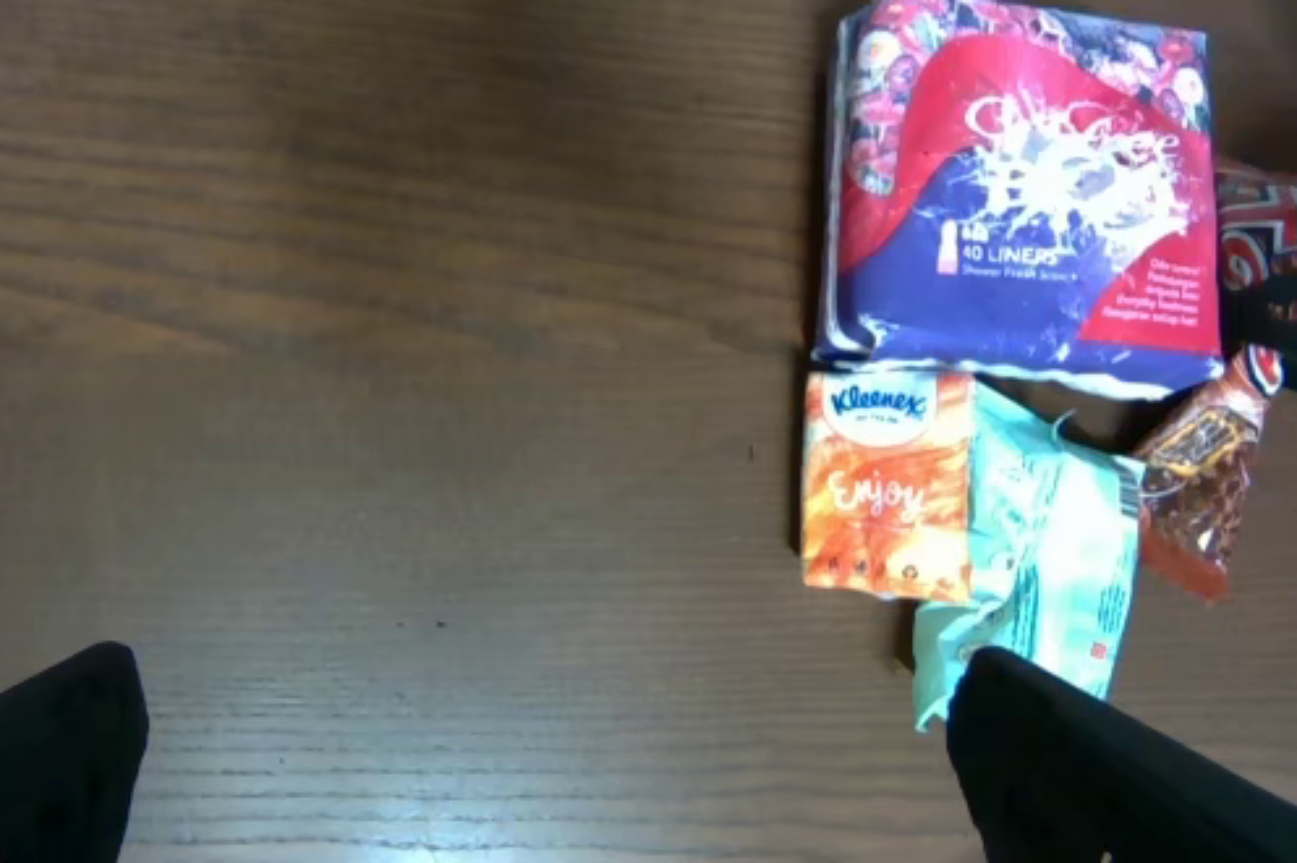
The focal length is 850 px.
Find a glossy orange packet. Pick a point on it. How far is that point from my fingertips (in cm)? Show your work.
Where the fingertips would meet: at (534, 695), depth ~ 9.5 cm
Glossy orange packet: at (887, 419), depth ~ 28.0 cm
Ahead = object depth - fingertip depth = 28.0 - 9.5 = 18.5 cm
Right of the fingertips ~ 11.5 cm
Down from the fingertips ~ -2.5 cm
Straight-line distance = sqrt(ahead**2 + right**2 + down**2) = sqrt(18.5**2 + 11.5**2 + (-2.5)**2) = 21.9 cm
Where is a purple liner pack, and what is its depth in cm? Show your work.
Position in the image: (1021, 186)
Edges: (831, 179), (1214, 205)
Span in the image = sqrt((1214 - 831)**2 + (205 - 179)**2) = 384 px
Actual span ~ 12.6 cm
Depth = focal length * actual span / span in the image = 850 * 12.6 / 384 = 27.9 cm
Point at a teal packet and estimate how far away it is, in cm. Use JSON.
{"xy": [1055, 492], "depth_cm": 28.5}
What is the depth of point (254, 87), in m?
0.29
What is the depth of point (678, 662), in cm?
29.7
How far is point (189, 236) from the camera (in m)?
0.28
